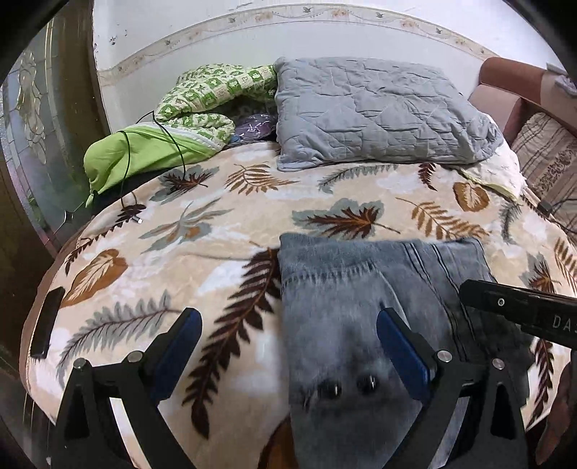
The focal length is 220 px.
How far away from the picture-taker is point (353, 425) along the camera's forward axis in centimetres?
9.8

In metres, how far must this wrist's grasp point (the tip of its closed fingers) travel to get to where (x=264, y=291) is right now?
0.103

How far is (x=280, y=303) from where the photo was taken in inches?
8.57

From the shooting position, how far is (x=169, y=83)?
675 millimetres

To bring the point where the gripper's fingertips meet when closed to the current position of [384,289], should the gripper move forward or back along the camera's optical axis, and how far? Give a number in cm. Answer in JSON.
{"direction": "forward", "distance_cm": 2.6}

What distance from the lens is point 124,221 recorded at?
38.2cm

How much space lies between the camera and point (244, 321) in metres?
0.203

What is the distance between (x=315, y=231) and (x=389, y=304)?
17.6 cm

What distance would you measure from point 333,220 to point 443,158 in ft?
1.329

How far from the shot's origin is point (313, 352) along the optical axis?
135 millimetres

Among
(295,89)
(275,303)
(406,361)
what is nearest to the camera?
(406,361)

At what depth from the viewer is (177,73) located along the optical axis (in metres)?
0.650

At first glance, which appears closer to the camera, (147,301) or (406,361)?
(406,361)

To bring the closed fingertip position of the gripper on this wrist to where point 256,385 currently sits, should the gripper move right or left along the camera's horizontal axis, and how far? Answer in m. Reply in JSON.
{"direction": "left", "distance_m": 0.025}

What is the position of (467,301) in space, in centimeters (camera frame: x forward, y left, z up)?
(11.7, -12.9, -3.8)

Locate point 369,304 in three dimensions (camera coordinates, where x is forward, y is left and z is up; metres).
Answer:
(0.150, -0.059, -0.041)

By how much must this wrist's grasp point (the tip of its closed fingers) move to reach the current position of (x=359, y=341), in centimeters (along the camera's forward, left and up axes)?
(0.4, -4.8, -2.7)

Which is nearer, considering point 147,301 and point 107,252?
point 147,301

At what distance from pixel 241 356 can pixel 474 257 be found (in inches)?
10.05

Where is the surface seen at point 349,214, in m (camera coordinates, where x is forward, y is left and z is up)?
(0.330, -0.095, 0.052)

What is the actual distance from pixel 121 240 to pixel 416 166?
664 millimetres

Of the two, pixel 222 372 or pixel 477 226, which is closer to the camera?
pixel 222 372

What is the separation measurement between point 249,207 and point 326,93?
0.367 metres

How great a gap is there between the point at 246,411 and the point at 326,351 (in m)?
0.083

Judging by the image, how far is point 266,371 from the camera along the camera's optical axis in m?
0.164

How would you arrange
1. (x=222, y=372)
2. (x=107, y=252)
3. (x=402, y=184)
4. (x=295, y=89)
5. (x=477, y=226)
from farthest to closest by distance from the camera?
(x=295, y=89)
(x=402, y=184)
(x=107, y=252)
(x=477, y=226)
(x=222, y=372)

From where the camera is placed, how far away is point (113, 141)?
1.213ft
